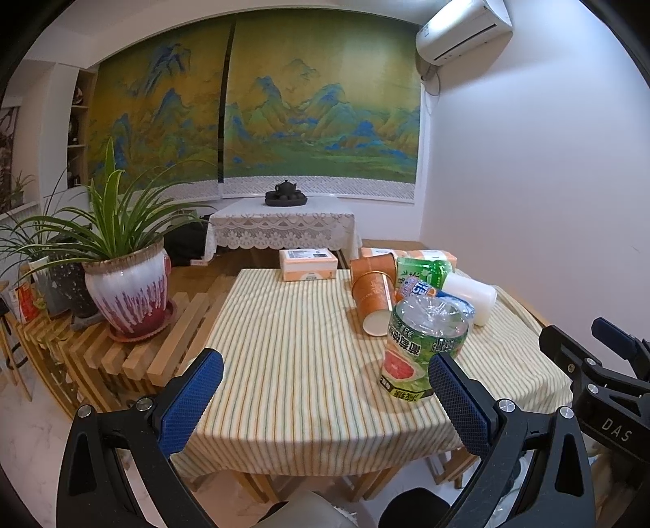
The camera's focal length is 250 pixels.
Pixel (x=329, y=419) is how far from pixel (x=118, y=287), in m?
Answer: 0.328 m
Pick the nearer of pixel (x=118, y=287) and pixel (x=248, y=106).
Answer: Pixel (x=118, y=287)
How far from the camera would you say pixel (x=328, y=210) is, in m?
Answer: 1.229 m
Work out how much farther pixel (x=226, y=101) lies from the camera than pixel (x=329, y=419) does. (Unit: m)
Answer: 1.175 m
Pixel (x=516, y=358) is how far from pixel (x=399, y=456), in m?
Answer: 0.241 m
Estimate the real-world distance between pixel (x=226, y=101) and pixel (x=248, y=106). (Unit: m)
Answer: 0.179 m
